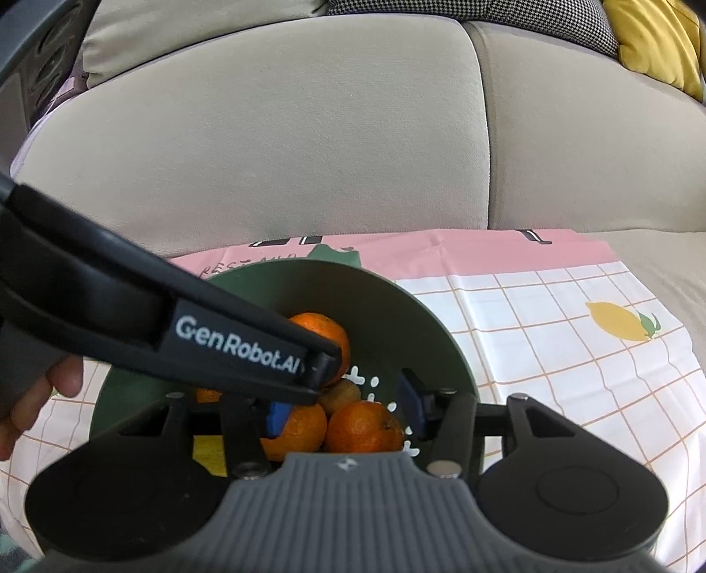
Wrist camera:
Input: I need the actual distance from the surface at x=499, y=371 to the surface at x=404, y=378, not the on-screen one.
Output: 12.6 centimetres
Input: Find the distance between the surface at x=589, y=133 and the camera.
Output: 33.4 centimetres
Input: What's the z-distance of the surface at x=499, y=371 from the camera?
Output: 21.2 centimetres
Input: Depth reading at the surface at x=488, y=193?
Output: 38.5 centimetres
Input: Which object, the surface at x=404, y=378 or the surface at x=404, y=212, has more distance to the camera?
Output: The surface at x=404, y=212
